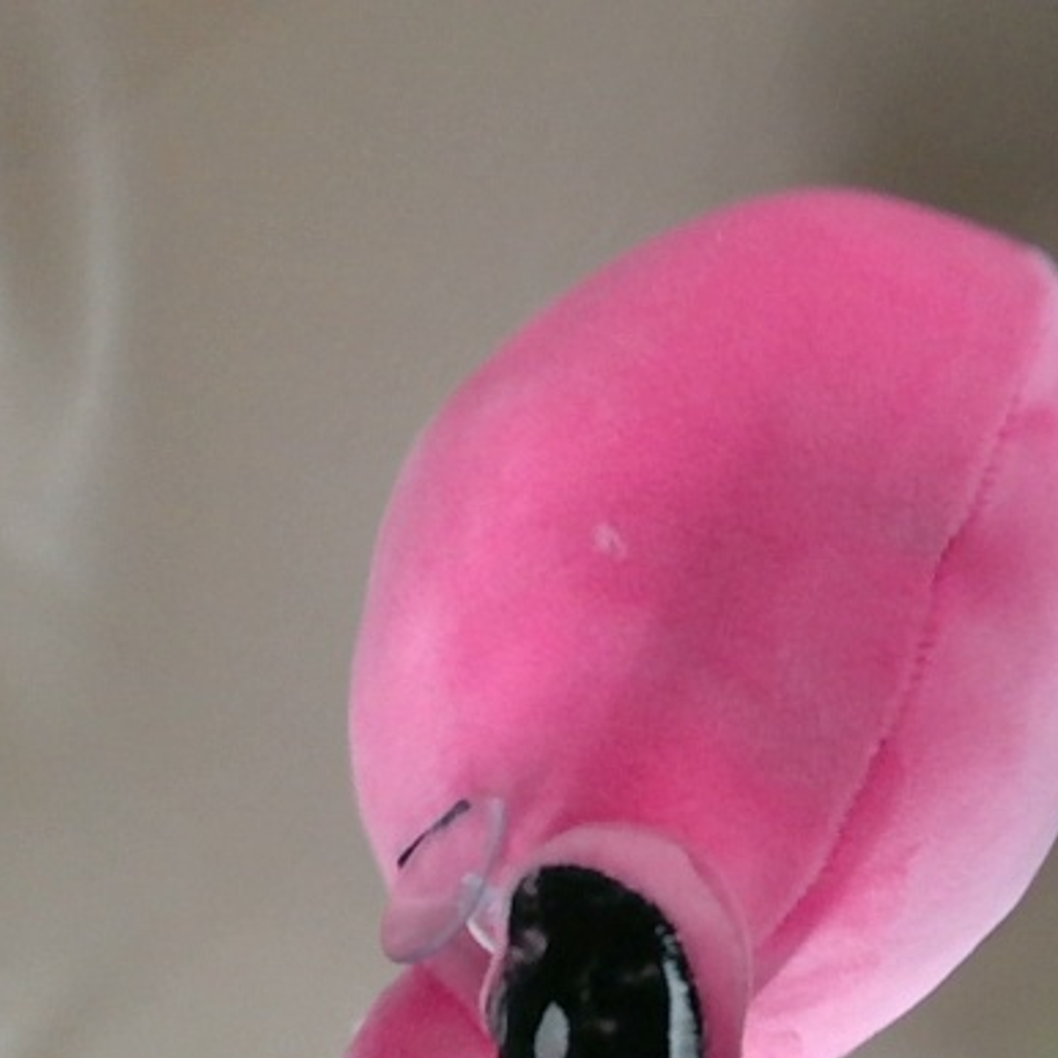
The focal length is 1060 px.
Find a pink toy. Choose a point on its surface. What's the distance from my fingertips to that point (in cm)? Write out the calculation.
Where the fingertips would meet: pixel (613, 1048), depth ≈ 16.4 cm
Pink toy: pixel (760, 604), depth ≈ 13.9 cm
Forward = object depth - fingertip depth = 13.9 - 16.4 = -2.5 cm
Right of the fingertips ≈ 2.1 cm
Down from the fingertips ≈ -6.7 cm
Straight-line distance = √(forward² + right² + down²) = √((-2.5)² + 2.1² + (-6.7)²) = 7.5 cm
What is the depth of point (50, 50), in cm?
42.9
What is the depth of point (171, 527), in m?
0.581
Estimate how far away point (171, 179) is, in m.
0.454
